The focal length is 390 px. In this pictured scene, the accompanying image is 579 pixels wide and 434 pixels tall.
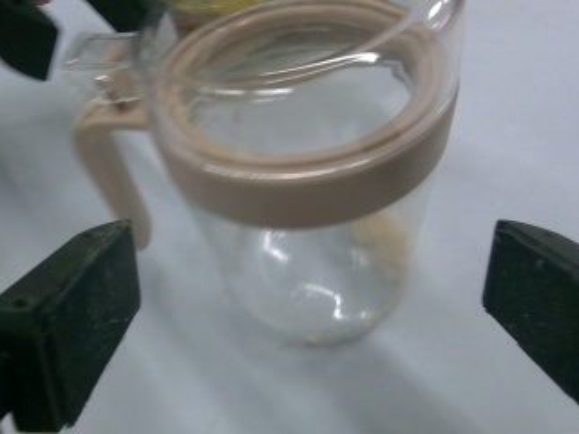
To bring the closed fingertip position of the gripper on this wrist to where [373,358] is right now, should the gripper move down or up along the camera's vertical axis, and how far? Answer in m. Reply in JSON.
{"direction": "down", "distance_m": 0.045}

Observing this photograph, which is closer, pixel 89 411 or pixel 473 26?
pixel 89 411

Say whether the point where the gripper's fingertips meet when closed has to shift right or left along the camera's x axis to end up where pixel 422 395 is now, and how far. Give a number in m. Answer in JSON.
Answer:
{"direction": "right", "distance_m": 0.039}

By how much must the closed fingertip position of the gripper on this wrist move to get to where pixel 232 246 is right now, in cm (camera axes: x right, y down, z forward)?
(-3.2, 0.7, 6.9)

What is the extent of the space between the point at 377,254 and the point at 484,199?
57mm

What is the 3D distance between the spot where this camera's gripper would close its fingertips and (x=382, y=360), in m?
0.06

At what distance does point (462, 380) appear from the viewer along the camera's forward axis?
0.14 metres

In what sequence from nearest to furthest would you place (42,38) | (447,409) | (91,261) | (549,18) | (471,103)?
1. (91,261)
2. (42,38)
3. (447,409)
4. (471,103)
5. (549,18)

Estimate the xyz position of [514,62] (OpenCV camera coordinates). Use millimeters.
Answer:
(137, -94, 241)

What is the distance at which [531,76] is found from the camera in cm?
23.1

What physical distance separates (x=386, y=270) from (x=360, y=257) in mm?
12

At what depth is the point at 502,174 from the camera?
189 mm

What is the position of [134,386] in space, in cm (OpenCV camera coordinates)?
(-5.9, 6.4, 14.7)

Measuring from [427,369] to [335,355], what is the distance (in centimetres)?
3.2

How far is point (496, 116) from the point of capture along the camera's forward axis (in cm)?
21.4

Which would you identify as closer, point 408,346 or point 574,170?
point 408,346

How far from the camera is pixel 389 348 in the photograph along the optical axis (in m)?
0.14

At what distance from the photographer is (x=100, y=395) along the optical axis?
146 mm

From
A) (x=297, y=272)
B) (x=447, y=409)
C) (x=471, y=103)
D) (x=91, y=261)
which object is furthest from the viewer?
(x=471, y=103)

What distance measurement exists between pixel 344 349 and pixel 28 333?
0.369 ft

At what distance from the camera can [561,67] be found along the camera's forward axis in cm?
23.3

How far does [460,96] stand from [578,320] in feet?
0.61

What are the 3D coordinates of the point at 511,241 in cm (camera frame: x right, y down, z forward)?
(4.7, 0.5, 8.4)

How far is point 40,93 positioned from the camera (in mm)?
285

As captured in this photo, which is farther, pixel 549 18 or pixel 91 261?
pixel 549 18

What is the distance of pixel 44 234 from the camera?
20.0cm

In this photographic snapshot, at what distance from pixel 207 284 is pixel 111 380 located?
0.05 meters
